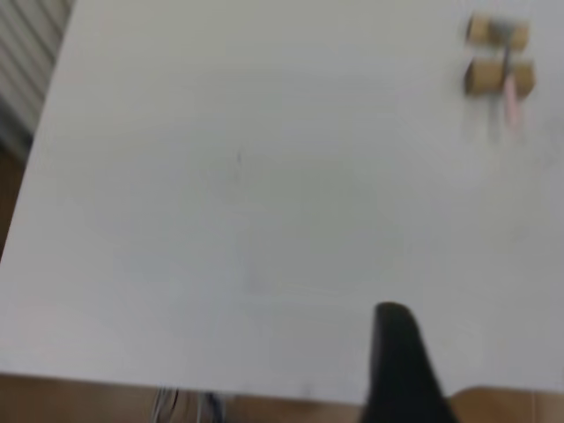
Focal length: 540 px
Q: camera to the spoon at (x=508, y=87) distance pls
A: About 53.7 centimeters.
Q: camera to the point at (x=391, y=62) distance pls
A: About 59.3 centimeters.
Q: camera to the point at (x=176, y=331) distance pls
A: About 49.7 centimeters.
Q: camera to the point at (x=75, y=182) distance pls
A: About 55.3 centimeters.
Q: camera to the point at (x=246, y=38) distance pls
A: About 61.1 centimeters.
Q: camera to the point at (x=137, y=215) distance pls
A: About 53.8 centimeters.
